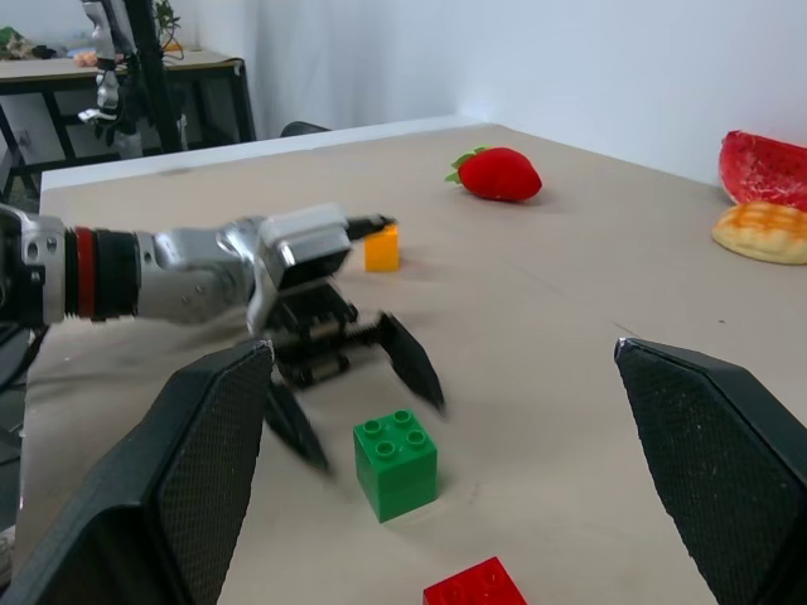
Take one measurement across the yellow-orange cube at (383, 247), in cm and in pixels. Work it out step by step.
Physical size ≈ 2.8 cm
Opposite edges: (365, 247), (397, 247)
Size in the image = 397 - 365 = 32 px
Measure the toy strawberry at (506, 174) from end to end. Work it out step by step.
Physical size ≈ 9.8 cm
Opposite edges: (455, 168), (539, 178)
Size in the image = sqrt((539 - 455)^2 + (178 - 168)^2) = 85 px
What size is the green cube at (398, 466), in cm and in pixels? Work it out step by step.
Physical size ≈ 4.6 cm
Opposite edges: (378, 419), (415, 507)
Size in the image = sqrt((415 - 378)^2 + (507 - 419)^2) = 95 px
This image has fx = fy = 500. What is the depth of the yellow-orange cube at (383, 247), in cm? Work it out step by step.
Distance from the camera = focal length * physical size / size in the image = 500 * 2.8 / 32 = 43.8 cm
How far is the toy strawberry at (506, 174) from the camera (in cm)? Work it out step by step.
Distance from the camera = focal length * physical size / size in the image = 500 * 9.8 / 85 = 57.6 cm
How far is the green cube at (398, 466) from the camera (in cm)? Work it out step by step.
Distance from the camera = focal length * physical size / size in the image = 500 * 4.6 / 95 = 24.2 cm
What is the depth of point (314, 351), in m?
0.308
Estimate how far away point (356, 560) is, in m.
0.218
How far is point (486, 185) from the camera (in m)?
0.580
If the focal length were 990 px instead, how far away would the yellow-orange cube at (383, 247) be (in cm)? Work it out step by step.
Distance from the camera = focal length * physical size / size in the image = 990 * 2.8 / 32 = 86.6 cm
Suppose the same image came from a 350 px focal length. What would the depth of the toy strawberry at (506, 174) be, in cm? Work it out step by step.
Distance from the camera = focal length * physical size / size in the image = 350 * 9.8 / 85 = 40.4 cm
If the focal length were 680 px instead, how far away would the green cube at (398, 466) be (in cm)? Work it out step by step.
Distance from the camera = focal length * physical size / size in the image = 680 * 4.6 / 95 = 32.9 cm
